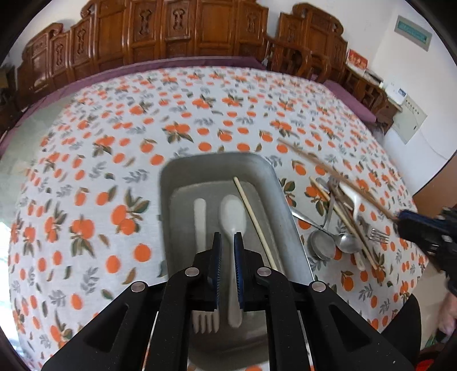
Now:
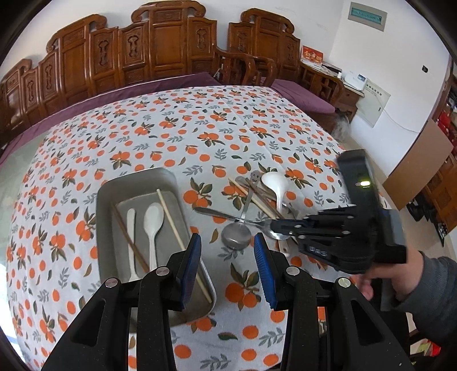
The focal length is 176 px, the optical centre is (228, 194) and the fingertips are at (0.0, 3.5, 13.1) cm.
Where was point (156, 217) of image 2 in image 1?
[238, 214]
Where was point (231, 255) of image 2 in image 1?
[315, 266]
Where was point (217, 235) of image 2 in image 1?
[303, 243]
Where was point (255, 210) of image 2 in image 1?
[335, 218]
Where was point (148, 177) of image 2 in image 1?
[230, 162]
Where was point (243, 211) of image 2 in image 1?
[326, 218]
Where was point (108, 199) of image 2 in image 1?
[170, 182]
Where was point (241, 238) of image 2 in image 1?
[328, 249]
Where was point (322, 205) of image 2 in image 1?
[382, 220]
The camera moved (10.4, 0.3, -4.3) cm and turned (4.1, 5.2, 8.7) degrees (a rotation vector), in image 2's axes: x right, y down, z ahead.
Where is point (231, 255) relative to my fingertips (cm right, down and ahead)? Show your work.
In image 1: (315, 266)
Lens distortion: too large to triangulate
Depth by eye ≈ 23.7 cm
Right of the camera ≈ 0.5 cm
Down from the camera ≈ 8.6 cm
Offset = (right, down, depth) - fingertips = (0.5, 8.6, 23.7) - (0.0, 3.5, 13.1) = (0.5, 5.1, 10.6) cm
Is that point where the fingertips would close? no
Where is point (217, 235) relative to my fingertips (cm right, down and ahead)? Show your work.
In image 1: (303, 243)
Lens distortion: too large to triangulate
Depth by eye ≈ 25.3 cm
Right of the camera ≈ -1.6 cm
Down from the camera ≈ 6.1 cm
Offset = (right, down, depth) - fingertips = (-1.6, 6.1, 25.3) - (0.0, 3.5, 13.1) = (-1.6, 2.6, 12.2) cm
Is that point where the fingertips would close? no
